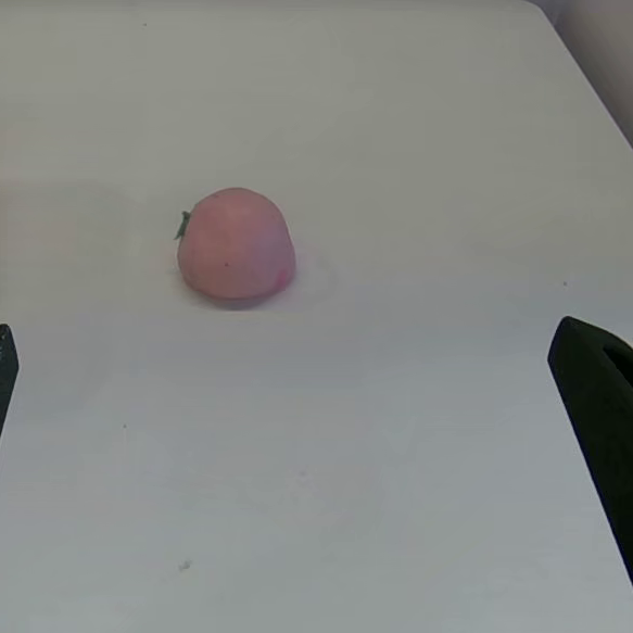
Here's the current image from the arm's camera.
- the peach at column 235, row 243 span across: 6.8cm
